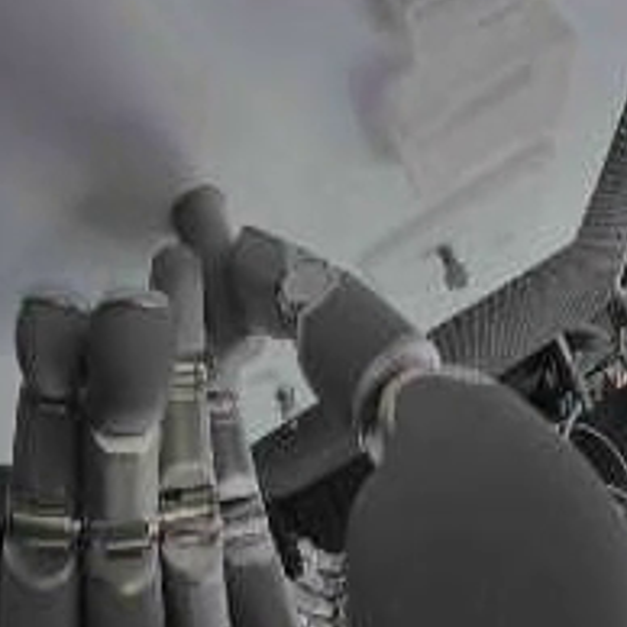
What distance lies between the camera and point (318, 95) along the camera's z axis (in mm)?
135

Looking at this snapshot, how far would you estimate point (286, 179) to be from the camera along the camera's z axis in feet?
0.522

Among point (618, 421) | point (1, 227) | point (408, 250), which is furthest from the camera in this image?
point (618, 421)

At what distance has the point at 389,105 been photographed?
149 mm

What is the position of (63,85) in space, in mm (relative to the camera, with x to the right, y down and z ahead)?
(-62, -49, 96)

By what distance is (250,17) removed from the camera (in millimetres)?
107

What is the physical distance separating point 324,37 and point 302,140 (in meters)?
0.033

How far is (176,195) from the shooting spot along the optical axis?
0.469ft

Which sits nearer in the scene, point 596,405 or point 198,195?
point 198,195

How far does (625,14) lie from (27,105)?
213mm

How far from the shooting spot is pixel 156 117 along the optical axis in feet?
0.386

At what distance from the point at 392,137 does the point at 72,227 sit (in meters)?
0.116

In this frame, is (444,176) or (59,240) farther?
(444,176)

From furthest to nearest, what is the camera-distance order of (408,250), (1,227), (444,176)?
(408,250) → (444,176) → (1,227)

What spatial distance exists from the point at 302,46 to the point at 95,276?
0.318 ft

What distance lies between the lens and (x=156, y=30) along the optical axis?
0.325 feet

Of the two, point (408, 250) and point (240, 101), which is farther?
point (408, 250)

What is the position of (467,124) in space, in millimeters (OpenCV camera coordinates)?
(59, -61, 161)

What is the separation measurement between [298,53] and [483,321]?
0.336 metres

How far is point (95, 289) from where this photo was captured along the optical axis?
6.16 inches

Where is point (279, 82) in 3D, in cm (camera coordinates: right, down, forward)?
(-1.0, -5.6, 12.6)

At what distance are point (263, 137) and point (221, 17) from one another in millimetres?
40

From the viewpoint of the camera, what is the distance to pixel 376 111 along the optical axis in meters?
0.150
